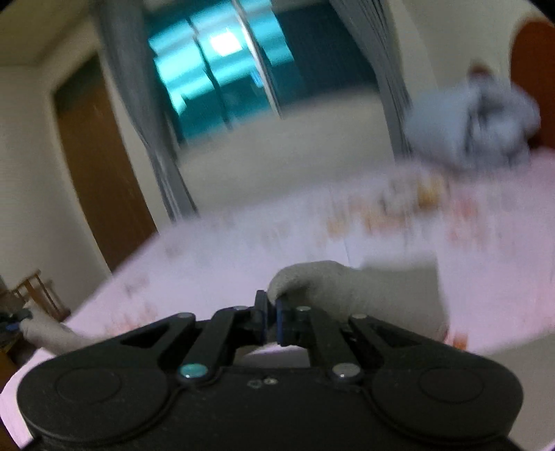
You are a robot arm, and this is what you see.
The segment joining the surface at (299, 156) and the surface at (288, 124) has a length of twenty-five centimetres.
The picture puts the surface at (288, 124) at a depth of one hundred sixty-four centimetres.
In camera coordinates, the surface at (103, 80) has a depth of one hundred fifty-three centimetres.
